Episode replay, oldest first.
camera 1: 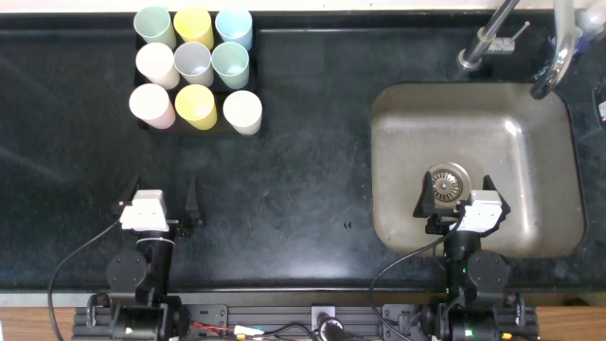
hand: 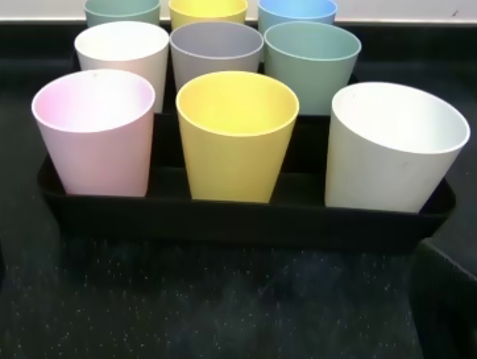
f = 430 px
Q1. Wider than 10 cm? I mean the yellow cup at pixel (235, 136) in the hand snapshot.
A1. nope

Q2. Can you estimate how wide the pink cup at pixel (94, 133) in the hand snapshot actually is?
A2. 7.0 cm

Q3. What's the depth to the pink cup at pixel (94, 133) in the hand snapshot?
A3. 25.0 cm

